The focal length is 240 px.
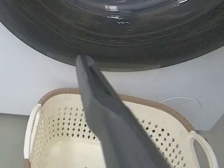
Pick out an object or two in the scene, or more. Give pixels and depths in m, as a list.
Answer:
- white washing machine [13,68]: 0.484 m

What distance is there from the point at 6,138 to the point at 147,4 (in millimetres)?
440

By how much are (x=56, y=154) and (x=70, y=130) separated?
66mm

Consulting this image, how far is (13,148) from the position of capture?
55.9 centimetres

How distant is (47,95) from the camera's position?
0.49 metres

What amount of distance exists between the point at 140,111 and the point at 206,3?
9.92 inches

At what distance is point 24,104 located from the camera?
567 mm

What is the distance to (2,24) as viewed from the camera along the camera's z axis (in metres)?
0.37

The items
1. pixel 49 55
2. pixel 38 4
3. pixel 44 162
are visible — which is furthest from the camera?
pixel 44 162

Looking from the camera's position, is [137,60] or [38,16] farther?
[137,60]

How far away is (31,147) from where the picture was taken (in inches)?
16.78

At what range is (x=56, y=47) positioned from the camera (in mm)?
414

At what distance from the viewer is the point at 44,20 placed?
380 mm

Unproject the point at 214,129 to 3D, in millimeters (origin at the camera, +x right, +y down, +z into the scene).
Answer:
(260, 116, 766)

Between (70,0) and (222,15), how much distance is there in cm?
23.7

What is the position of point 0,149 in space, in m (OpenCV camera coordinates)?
(-0.258, 0.162, 0.548)

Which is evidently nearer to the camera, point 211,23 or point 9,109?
point 211,23

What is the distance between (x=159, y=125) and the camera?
0.58m
